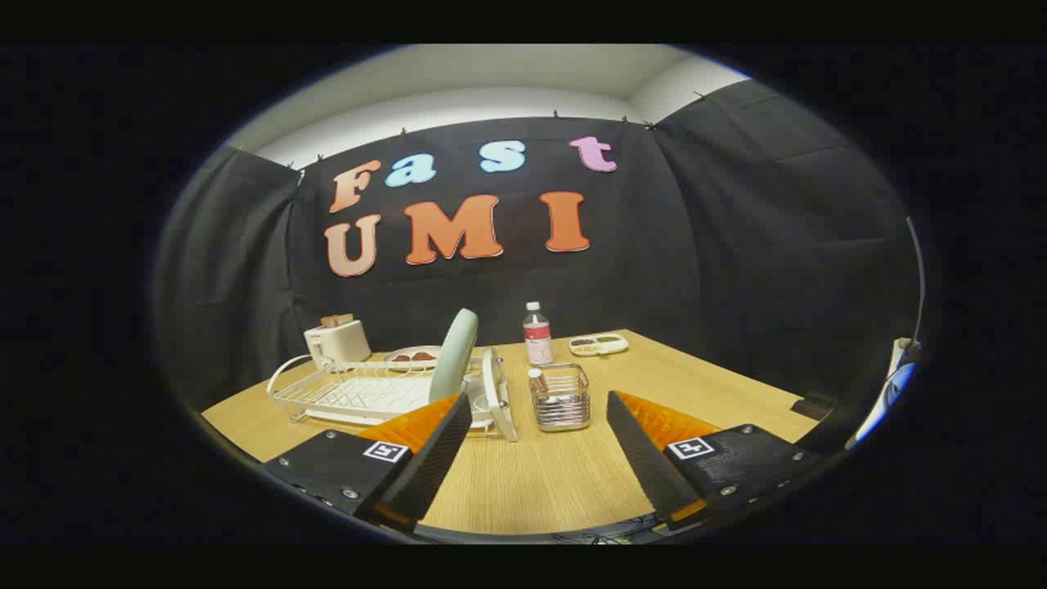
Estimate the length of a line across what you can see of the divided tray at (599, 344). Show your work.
Real size ~ 15.9 cm
Edge pixels: (570, 349), (628, 341)
Size in pixels = sqrt((628 - 570)**2 + (349 - 341)**2) = 59 px
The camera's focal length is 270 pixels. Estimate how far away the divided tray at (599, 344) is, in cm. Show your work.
Depth = focal length * real size / size in pixels = 270 * 15.9 / 59 = 72.8 cm
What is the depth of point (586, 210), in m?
0.881
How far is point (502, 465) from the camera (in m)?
0.254
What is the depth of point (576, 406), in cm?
32.2
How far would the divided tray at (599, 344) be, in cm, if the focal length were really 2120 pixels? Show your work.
Depth = focal length * real size / size in pixels = 2120 * 15.9 / 59 = 571.3 cm
